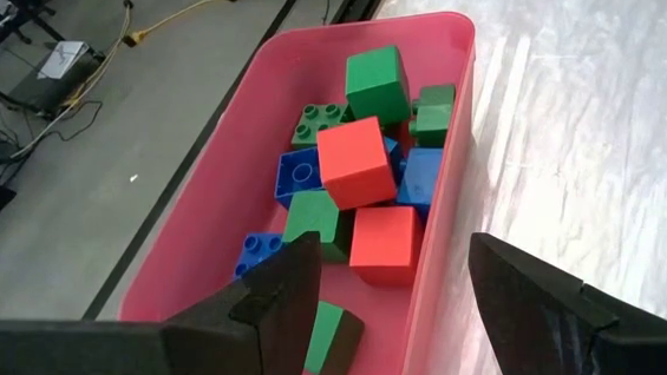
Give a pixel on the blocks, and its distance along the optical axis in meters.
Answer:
(354, 164), 0.170 meters

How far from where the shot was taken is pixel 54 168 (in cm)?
212.8

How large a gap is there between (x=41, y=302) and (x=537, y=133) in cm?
198.5

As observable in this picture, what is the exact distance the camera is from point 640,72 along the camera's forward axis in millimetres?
205

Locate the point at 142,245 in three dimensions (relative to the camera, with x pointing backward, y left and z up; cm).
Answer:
(-155.5, 76.3, -23.3)

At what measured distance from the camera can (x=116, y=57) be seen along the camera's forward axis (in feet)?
8.472

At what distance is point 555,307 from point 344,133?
13.0 cm

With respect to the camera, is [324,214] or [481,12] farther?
[481,12]

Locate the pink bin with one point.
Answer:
[448, 208]

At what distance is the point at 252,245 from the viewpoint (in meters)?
0.220

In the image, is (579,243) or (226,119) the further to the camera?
(226,119)

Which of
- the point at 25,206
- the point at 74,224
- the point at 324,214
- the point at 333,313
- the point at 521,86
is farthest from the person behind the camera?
the point at 25,206

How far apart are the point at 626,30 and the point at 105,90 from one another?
271.7 centimetres

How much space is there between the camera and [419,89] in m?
0.233

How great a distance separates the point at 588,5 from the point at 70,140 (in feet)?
8.498

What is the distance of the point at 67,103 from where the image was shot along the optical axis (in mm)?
2417

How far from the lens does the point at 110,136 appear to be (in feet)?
6.828

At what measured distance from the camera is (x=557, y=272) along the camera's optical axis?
0.249 feet

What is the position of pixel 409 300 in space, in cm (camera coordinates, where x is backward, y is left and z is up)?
(-19.0, -3.8, -5.6)
